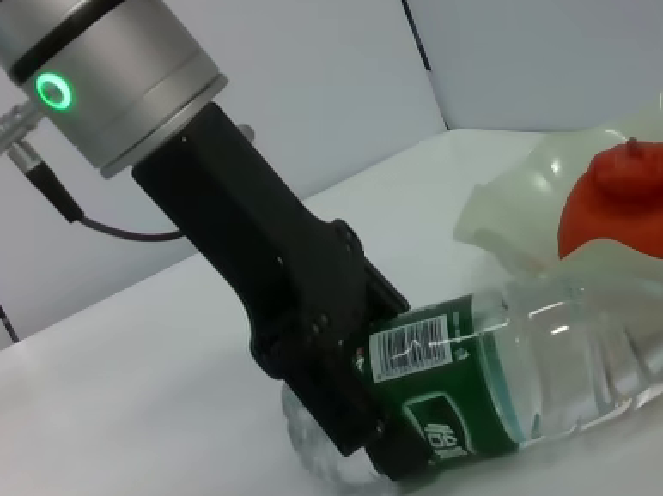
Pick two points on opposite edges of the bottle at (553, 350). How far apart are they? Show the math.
Real size ~ 5.8 cm
Edge pixels: (534, 280), (576, 431)
Size in pixels = sqrt((576 - 534)**2 + (431 - 280)**2) = 157 px
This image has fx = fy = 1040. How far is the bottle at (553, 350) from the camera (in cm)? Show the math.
Distance from the camera = focal length * real size / size in pixels = 1040 * 5.8 / 157 = 38.4 cm
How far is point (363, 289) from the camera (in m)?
0.40
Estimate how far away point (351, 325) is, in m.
0.38
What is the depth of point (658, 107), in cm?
58.7
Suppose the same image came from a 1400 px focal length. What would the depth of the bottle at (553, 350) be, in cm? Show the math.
Distance from the camera = focal length * real size / size in pixels = 1400 * 5.8 / 157 = 51.7 cm
